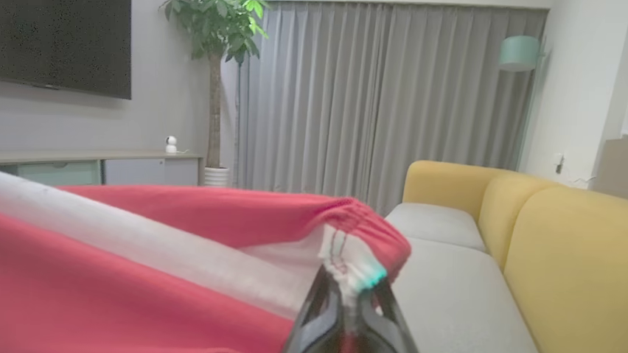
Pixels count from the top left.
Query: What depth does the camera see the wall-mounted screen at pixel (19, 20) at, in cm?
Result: Roughly 214.3 centimeters from the viewpoint.
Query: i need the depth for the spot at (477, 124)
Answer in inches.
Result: Somewhere near 137.5 inches.
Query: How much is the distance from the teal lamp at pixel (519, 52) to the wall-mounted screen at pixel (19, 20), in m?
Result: Around 3.213 meters, point to point.
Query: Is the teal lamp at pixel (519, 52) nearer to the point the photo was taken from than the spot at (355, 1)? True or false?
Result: True.
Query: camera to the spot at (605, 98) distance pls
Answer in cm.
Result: 156.9 centimeters, roughly.
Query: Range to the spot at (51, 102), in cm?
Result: The camera is 243.1 centimeters from the spot at (51, 102).
